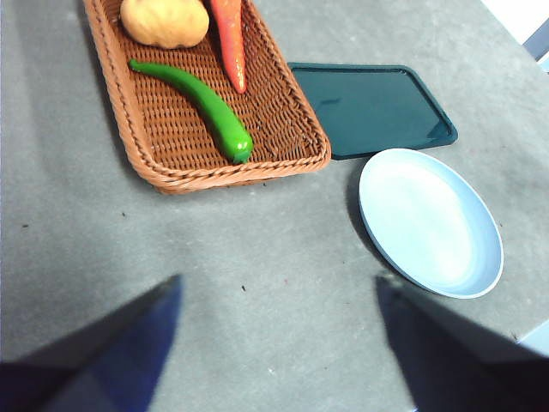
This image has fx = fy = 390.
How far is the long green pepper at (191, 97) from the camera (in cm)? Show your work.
True size ≈ 14.3 cm
Edge pixels: (154, 62), (251, 153)
Apparent size = √((251 − 154)² + (153 − 62)²) = 133 px
Distance from the camera = focal length × true size ÷ apparent size = 390 × 14.3 ÷ 133 = 41.9 cm
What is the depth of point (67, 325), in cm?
27.9
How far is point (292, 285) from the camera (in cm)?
36.4
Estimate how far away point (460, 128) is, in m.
0.627
